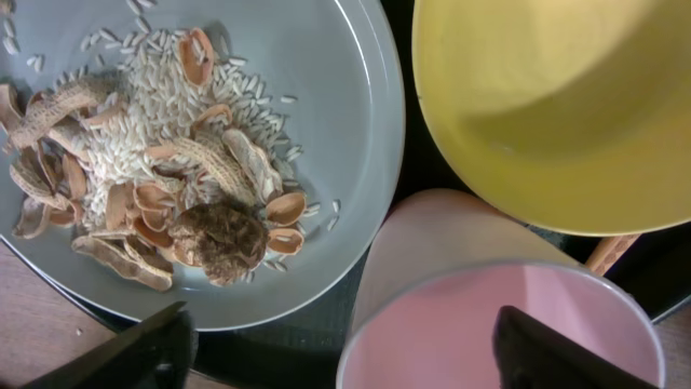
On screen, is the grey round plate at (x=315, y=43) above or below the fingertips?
above

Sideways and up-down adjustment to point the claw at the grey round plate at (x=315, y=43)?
left by 11 millimetres, up by 68 millimetres

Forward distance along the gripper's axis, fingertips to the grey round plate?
75 millimetres

